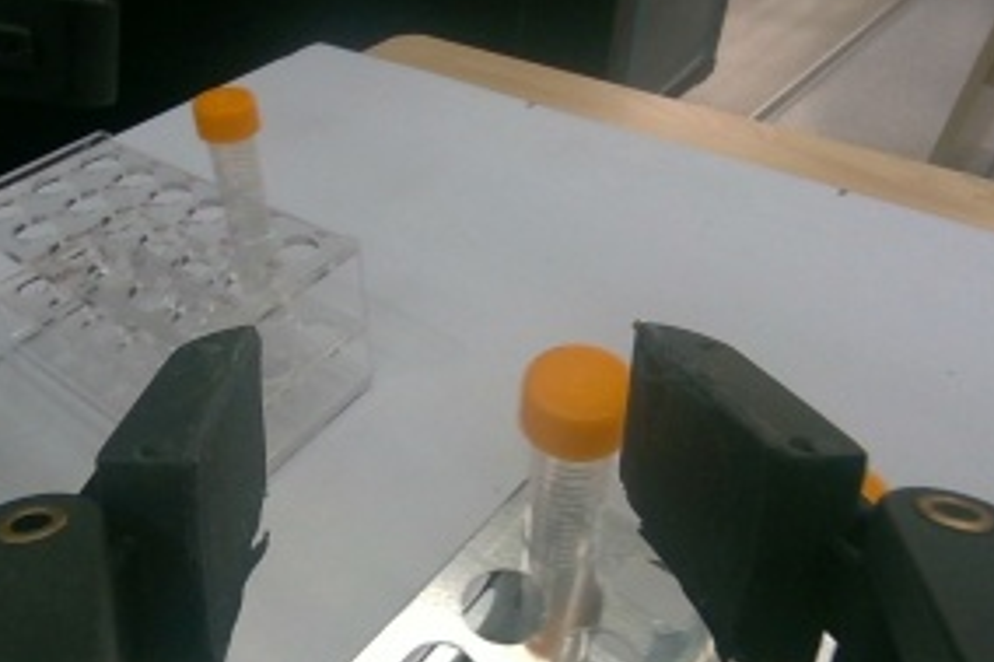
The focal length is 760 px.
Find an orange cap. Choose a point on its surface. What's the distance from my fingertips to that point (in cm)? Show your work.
Where the fingertips would meet: at (451, 436), depth ≈ 11.2 cm
Orange cap: at (575, 390), depth ≈ 13.8 cm
Ahead = object depth − fingertip depth = 13.8 − 11.2 = 2.6 cm
Right of the fingertips ≈ 2.5 cm
Down from the fingertips ≈ -0.7 cm
Total distance = √(ahead² + right² + down²) = √(2.6² + 2.5² + (-0.7)²) = 3.7 cm
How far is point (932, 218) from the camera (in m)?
0.391
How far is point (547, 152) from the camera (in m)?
0.460
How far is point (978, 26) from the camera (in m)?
2.381
